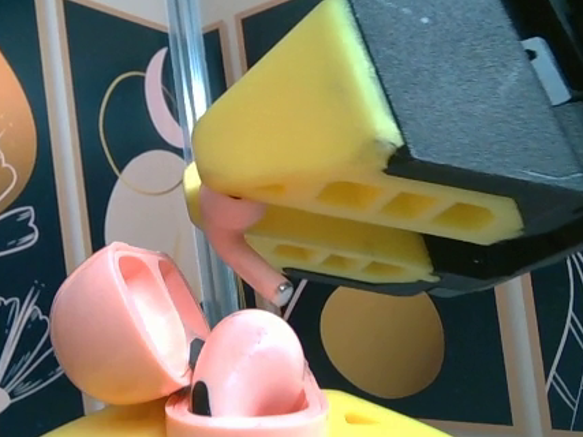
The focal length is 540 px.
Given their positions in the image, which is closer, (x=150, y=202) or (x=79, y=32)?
(x=79, y=32)

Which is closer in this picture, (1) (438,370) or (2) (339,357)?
(1) (438,370)

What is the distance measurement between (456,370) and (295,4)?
554 mm

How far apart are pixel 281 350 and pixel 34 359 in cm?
60.1

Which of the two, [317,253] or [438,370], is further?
[438,370]

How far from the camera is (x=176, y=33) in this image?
33.95 inches

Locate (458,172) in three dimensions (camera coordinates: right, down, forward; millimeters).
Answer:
(27, -8, 92)

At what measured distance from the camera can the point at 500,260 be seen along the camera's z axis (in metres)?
0.138

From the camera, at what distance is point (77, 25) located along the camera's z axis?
69.7 centimetres

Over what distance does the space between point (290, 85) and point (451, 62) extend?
2.9 centimetres

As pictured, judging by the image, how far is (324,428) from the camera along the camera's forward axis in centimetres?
6.9

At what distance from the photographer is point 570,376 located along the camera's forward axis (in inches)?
25.64

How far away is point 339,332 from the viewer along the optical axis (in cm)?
78.9

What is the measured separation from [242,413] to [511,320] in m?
0.674

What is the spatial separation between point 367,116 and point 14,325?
0.587 m

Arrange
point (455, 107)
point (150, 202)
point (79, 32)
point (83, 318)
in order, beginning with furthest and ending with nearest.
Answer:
point (150, 202)
point (79, 32)
point (455, 107)
point (83, 318)

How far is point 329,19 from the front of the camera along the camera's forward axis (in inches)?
3.81

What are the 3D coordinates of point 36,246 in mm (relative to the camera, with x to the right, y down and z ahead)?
(-297, 33, 603)

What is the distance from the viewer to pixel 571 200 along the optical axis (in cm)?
9.8

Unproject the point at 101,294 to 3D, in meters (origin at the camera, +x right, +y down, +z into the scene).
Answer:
(-0.027, 0.011, 0.074)

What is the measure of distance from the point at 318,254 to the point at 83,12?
70.6cm

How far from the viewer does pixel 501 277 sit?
0.140 m

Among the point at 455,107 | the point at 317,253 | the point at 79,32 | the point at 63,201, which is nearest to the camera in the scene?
the point at 455,107
